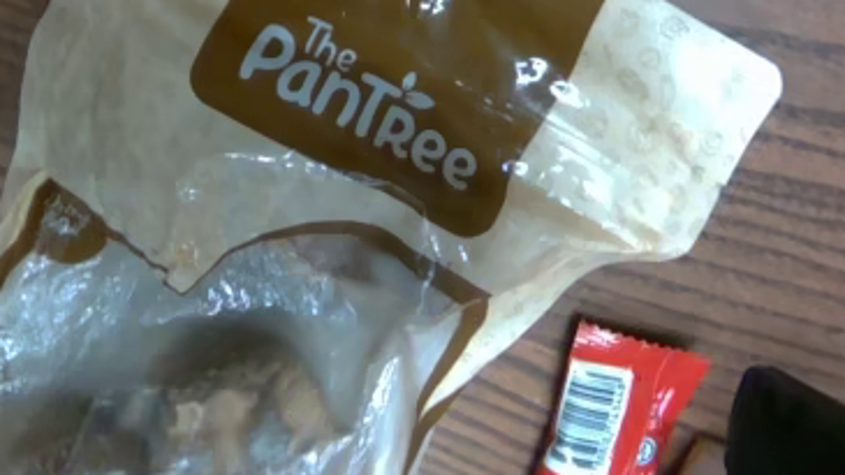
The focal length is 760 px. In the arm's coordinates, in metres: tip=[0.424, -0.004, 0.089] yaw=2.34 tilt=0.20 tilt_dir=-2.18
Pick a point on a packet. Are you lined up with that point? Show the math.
Packet: at (635, 378)
Spot straight below the gripper: (333, 219)
Offset right in the image ≈ 0.076 m
Offset up in the image ≈ -0.048 m
Image right, in the arm's axes = (cos(yaw), sin(yaw)) = (cos(2.34), sin(2.34)) = (-0.696, 0.718)
Image up, in the arm's axes = (-sin(yaw), cos(yaw)) = (-0.718, -0.696)
Move = offset right * image right + offset up * image up = 0.076 * (-0.696, 0.718) + (-0.048) * (-0.718, -0.696) = (-0.018, 0.088) m
New position = tip + move = (0.424, -0.004) + (-0.018, 0.088) = (0.406, 0.084) m
Length of the move = sqrt((-0.018)^2 + 0.088^2) = 0.090 m
Lined up (within 0.02 m)? 0.090 >= 0.02, so no
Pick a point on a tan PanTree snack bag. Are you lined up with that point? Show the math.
Tan PanTree snack bag: at (373, 117)
Spot straight below the gripper: (333, 219)
Offset right in the image ≈ 0.008 m
Offset up in the image ≈ 0.023 m
Image right, in the arm's axes = (cos(yaw), sin(yaw)) = (cos(2.34), sin(2.34)) = (-0.696, 0.718)
Image up, in the arm's axes = (-sin(yaw), cos(yaw)) = (-0.718, -0.696)
Move = offset right * image right + offset up * image up = 0.008 * (-0.696, 0.718) + 0.023 * (-0.718, -0.696) = (-0.022, -0.010) m
New position = tip + move = (0.424, -0.004) + (-0.022, -0.010) = (0.402, -0.014) m
Length of the move = sqrt((-0.022)^2 + (-0.010)^2) = 0.024 m
Lined up (within 0.02 m)? 0.024 >= 0.02, so no
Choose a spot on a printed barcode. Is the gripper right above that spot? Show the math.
Printed barcode: at (593, 397)
Spot straight below the gripper: (333, 219)
Offset right in the image ≈ 0.066 m
Offset up in the image ≈ -0.053 m
Image right, in the arm's axes = (cos(yaw), sin(yaw)) = (cos(2.34), sin(2.34)) = (-0.696, 0.718)
Image up, in the arm's axes = (-sin(yaw), cos(yaw)) = (-0.718, -0.696)
Move = offset right * image right + offset up * image up = 0.066 * (-0.696, 0.718) + (-0.053) * (-0.718, -0.696) = (-0.008, 0.084) m
New position = tip + move = (0.424, -0.004) + (-0.008, 0.084) = (0.416, 0.080) m
Length of the move = sqrt((-0.008)^2 + 0.084^2) = 0.084 m
Lined up (within 0.02 m)? 0.084 >= 0.02, so no
